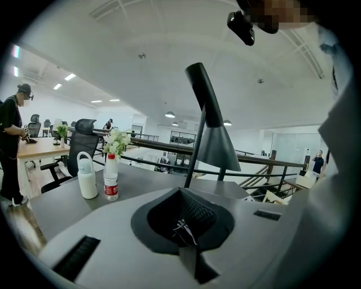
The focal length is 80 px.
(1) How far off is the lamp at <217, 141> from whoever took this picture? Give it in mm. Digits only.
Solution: 189
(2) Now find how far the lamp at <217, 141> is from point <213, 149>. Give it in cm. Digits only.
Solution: 2.2
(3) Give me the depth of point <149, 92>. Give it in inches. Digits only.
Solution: 134.4
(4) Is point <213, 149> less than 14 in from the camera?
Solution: yes
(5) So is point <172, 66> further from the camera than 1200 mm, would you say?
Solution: yes
